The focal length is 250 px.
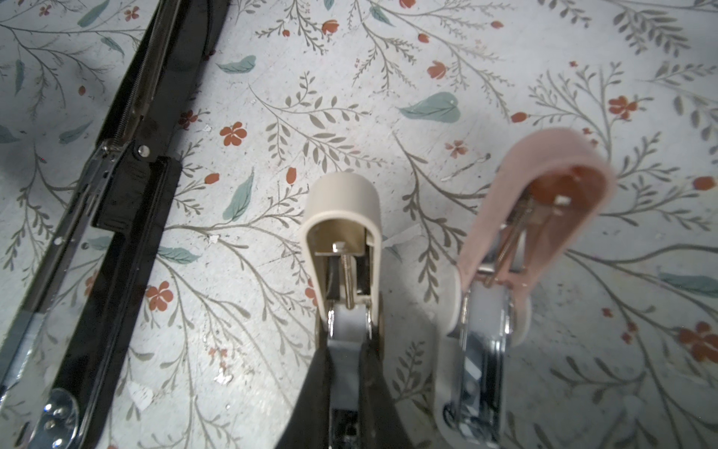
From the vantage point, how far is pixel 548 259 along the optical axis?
79mm

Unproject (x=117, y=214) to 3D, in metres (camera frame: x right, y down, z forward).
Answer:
(-0.116, -0.002, 0.128)

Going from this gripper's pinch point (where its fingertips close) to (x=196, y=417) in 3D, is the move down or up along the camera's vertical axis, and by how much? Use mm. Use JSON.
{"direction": "down", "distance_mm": 38}

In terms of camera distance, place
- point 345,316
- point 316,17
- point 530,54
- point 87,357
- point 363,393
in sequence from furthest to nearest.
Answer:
point 316,17 → point 530,54 → point 87,357 → point 345,316 → point 363,393

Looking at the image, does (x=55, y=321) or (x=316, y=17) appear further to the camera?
(x=316, y=17)

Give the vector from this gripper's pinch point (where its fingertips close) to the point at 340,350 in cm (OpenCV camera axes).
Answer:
(-0.1, -0.4, 0.1)

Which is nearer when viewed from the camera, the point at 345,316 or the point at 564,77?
the point at 345,316

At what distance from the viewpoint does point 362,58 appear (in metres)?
0.16

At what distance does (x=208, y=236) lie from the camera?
142 mm

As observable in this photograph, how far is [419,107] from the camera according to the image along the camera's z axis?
0.15 meters

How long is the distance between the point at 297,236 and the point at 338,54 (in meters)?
0.11

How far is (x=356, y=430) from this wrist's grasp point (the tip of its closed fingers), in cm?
2.5

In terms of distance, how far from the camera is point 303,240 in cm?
7.1

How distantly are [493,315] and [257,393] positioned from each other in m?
0.11

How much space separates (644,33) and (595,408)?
185 millimetres

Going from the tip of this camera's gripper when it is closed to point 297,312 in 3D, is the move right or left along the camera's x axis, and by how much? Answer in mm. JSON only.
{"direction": "left", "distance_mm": 23}

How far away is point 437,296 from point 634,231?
0.312 feet

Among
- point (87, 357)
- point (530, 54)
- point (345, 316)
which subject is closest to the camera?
point (345, 316)

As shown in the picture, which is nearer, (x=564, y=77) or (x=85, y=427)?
(x=85, y=427)

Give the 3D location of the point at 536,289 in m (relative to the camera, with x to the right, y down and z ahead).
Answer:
(0.088, 0.030, 0.116)

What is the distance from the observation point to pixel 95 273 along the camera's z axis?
0.405 ft

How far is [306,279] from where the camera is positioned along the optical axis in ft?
0.42

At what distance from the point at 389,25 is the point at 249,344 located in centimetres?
19.6

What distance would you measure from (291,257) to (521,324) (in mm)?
104

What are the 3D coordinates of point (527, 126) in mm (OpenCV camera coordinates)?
(98, -47, 136)

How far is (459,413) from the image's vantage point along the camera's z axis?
0.10 meters

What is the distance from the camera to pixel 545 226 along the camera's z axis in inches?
3.08
